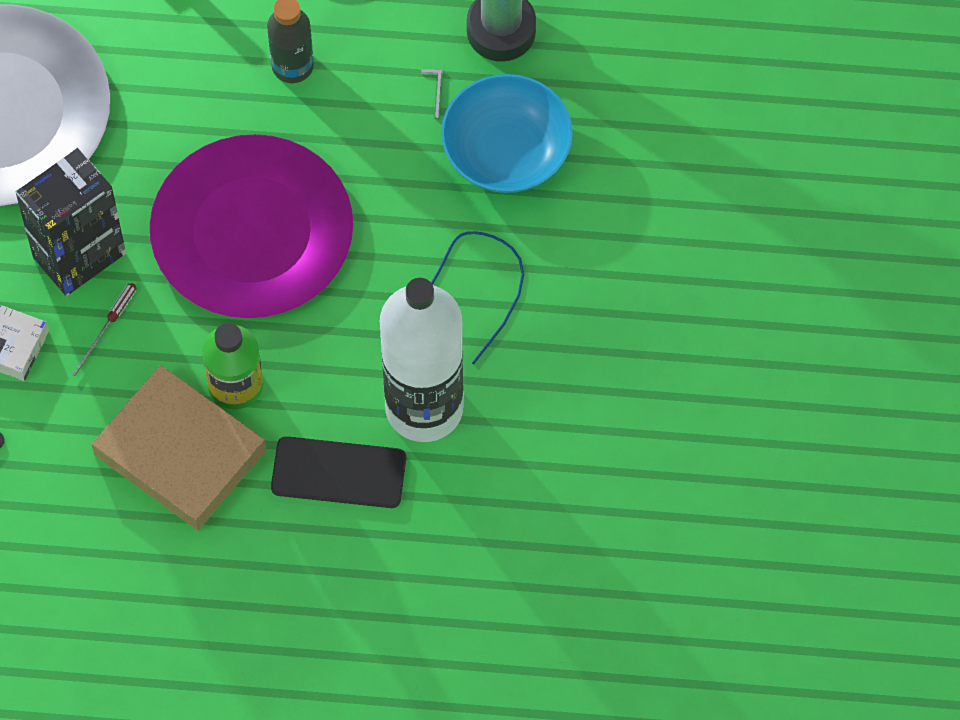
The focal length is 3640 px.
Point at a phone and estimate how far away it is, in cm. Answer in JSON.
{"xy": [338, 472], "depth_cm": 405.5}
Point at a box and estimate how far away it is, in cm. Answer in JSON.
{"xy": [71, 221], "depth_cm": 401.0}
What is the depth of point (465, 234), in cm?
417.8
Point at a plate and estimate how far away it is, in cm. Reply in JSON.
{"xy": [251, 226], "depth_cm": 418.1}
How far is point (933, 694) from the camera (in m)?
3.959
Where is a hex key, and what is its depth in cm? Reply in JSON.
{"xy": [438, 89], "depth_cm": 425.0}
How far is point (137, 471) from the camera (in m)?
4.028
